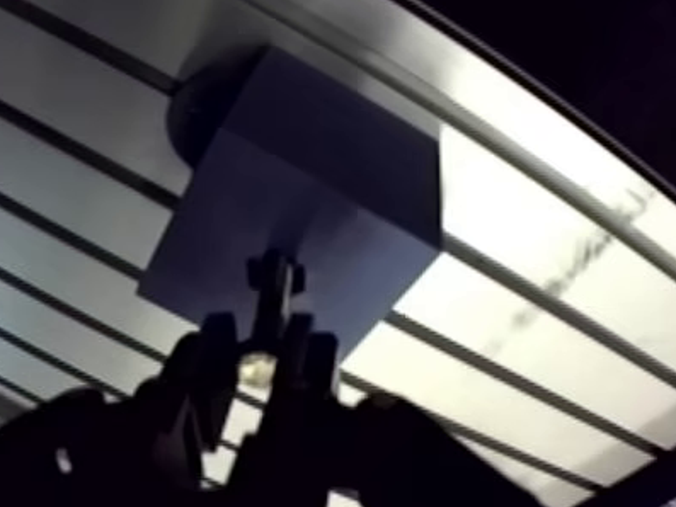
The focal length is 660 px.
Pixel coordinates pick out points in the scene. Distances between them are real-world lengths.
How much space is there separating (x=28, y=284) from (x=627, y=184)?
11.85 inches

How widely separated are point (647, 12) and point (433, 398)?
3.343 feet

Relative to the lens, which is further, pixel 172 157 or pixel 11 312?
pixel 11 312

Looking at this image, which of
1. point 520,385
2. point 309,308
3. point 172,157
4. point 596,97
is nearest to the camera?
point 309,308

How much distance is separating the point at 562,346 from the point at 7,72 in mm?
285

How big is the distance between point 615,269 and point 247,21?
0.613 feet

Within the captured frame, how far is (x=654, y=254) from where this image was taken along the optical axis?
0.888 ft

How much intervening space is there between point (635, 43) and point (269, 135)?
112.4 cm

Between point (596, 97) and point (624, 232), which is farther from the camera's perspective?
point (596, 97)

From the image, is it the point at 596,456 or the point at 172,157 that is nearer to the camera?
the point at 172,157

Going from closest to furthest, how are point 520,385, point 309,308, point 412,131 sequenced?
point 309,308, point 412,131, point 520,385

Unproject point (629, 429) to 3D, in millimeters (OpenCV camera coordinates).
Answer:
(166, 101, 339)

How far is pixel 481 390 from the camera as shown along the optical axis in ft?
1.080

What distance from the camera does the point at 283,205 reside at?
0.188 metres

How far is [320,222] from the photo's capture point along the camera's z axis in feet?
0.625

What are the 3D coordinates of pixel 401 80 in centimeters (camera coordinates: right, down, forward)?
(2.3, -6.5, 23.9)

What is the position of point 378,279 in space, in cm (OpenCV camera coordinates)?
(1.2, 0.8, 20.0)

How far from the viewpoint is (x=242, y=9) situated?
8.78 inches

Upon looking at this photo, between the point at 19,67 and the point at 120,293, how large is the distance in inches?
4.92

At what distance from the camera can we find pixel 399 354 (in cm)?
31.8

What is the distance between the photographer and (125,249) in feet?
0.977

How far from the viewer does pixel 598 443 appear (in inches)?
13.70

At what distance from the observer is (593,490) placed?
38.1 centimetres
